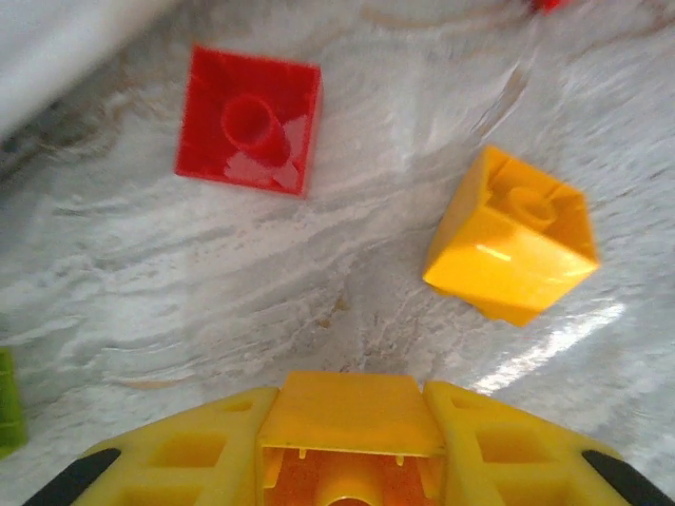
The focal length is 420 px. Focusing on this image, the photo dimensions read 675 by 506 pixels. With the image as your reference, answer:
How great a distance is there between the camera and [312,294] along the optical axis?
126 millimetres

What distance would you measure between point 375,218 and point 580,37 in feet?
0.267

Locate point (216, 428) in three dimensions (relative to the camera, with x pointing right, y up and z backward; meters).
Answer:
(-0.021, -0.030, -0.070)

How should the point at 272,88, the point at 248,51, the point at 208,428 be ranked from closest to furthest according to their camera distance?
the point at 208,428
the point at 272,88
the point at 248,51

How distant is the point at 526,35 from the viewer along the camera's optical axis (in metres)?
0.122

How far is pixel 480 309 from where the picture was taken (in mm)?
124

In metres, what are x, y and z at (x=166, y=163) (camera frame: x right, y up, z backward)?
(-0.053, 0.027, -0.124)

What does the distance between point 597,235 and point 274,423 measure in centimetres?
10.9

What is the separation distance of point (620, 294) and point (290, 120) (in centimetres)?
11.1

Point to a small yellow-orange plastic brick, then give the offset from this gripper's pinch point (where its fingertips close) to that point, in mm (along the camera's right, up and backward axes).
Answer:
(348, 414), offset (0, 6, 20)

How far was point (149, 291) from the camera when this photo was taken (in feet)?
0.413

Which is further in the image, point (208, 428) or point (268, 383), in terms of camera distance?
point (268, 383)

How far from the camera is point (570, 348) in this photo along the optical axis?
126 millimetres

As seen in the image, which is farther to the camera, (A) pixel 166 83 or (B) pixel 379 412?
(A) pixel 166 83

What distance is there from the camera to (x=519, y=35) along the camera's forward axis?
0.399 feet

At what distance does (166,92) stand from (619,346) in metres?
0.158

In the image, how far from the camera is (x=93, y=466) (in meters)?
0.058

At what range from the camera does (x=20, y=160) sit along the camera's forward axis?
124 mm
